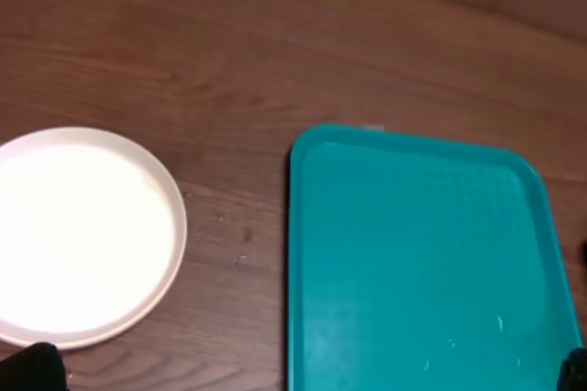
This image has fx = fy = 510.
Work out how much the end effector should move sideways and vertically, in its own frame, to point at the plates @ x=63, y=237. left by 20.5 centimetres / down by 14.9 centimetres
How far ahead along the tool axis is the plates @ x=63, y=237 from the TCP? approximately 28.9 centimetres
